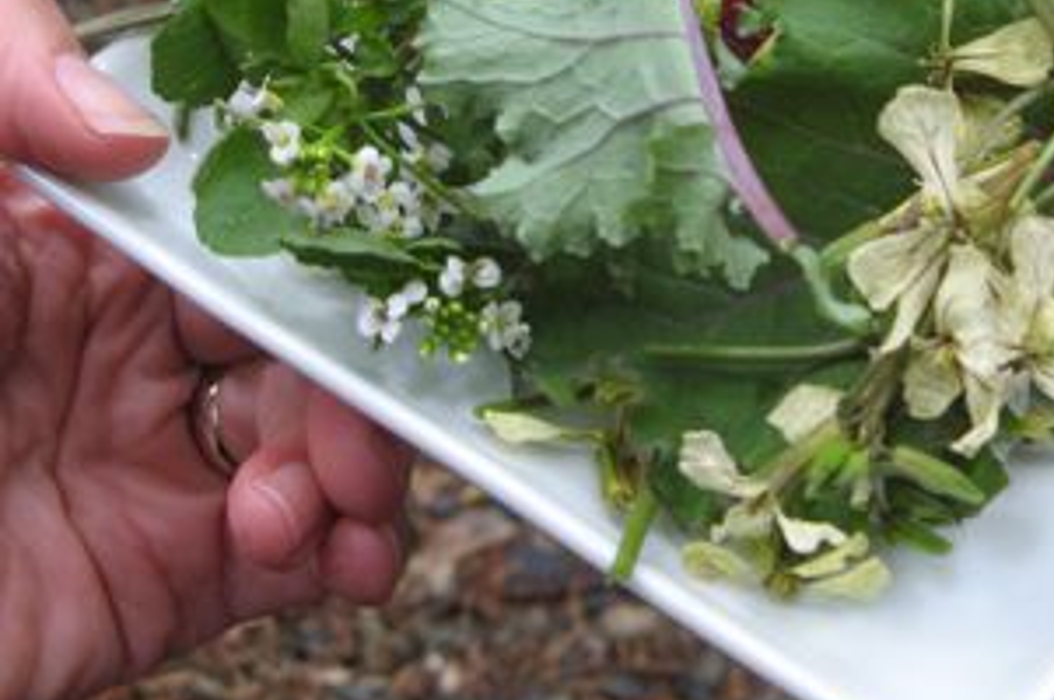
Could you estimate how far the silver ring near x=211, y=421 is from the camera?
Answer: 0.53 meters
